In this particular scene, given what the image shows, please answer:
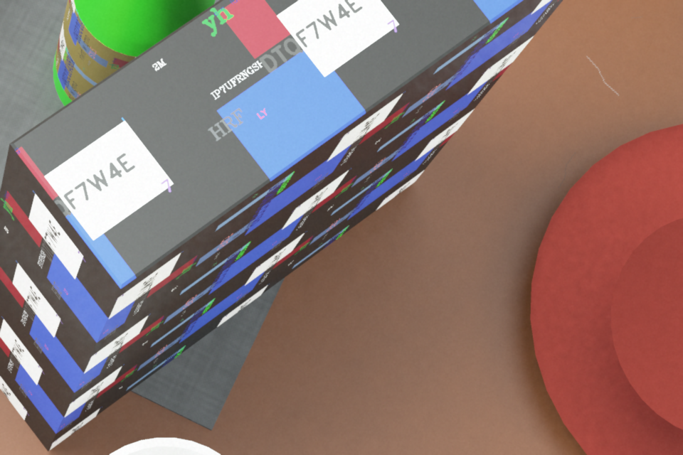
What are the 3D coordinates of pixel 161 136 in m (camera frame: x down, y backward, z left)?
(-0.026, -0.678, 0.052)

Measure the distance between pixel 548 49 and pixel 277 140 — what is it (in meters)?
0.360

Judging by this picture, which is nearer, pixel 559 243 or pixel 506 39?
pixel 506 39

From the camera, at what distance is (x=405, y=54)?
699 mm

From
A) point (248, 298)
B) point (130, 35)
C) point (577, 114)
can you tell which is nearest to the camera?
point (130, 35)

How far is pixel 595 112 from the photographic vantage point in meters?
1.021

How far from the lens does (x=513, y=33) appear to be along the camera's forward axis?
2.519ft

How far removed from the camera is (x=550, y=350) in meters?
0.975

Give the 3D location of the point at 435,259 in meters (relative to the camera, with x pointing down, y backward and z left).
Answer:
(0.014, -0.990, -0.039)

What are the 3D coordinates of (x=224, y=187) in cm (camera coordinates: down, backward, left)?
(-1.2, -67.8, 3.4)

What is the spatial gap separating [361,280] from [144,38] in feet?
0.555

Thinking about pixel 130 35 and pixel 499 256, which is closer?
pixel 130 35

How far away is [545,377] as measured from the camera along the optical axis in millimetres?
971

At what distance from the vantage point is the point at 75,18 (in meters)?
0.889

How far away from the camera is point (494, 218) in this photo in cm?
100.0

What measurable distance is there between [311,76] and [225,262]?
0.111 meters

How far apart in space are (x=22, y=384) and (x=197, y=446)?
0.087 meters

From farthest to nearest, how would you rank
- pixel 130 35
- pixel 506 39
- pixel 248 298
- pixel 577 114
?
1. pixel 577 114
2. pixel 248 298
3. pixel 130 35
4. pixel 506 39

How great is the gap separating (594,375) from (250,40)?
0.338 m

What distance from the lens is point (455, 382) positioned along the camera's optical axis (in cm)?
97.9

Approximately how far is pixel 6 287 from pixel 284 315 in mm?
193

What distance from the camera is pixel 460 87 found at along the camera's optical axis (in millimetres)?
801
